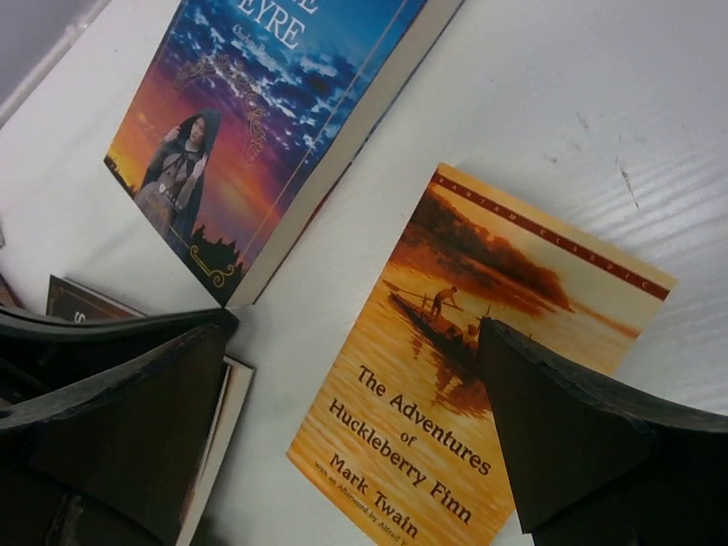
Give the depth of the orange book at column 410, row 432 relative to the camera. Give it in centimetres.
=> 21.0 centimetres
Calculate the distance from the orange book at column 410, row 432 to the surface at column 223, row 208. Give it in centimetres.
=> 15.4 centimetres
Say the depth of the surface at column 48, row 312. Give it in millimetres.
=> 354 millimetres
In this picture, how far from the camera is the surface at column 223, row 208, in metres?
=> 0.249 metres
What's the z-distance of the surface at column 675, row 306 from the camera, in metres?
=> 0.179 metres
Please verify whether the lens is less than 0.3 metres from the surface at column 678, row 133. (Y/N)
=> Y
